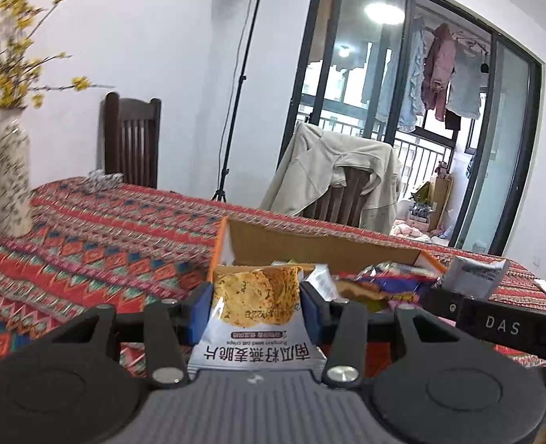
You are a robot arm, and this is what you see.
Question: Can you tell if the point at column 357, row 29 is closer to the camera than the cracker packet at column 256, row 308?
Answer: No

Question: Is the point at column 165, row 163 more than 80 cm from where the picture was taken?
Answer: Yes

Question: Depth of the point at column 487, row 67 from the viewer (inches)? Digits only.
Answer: 89.1

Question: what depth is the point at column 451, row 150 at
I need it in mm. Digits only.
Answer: 3614

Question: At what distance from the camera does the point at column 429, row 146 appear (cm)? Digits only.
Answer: 365.1

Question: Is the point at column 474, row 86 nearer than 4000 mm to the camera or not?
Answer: Yes

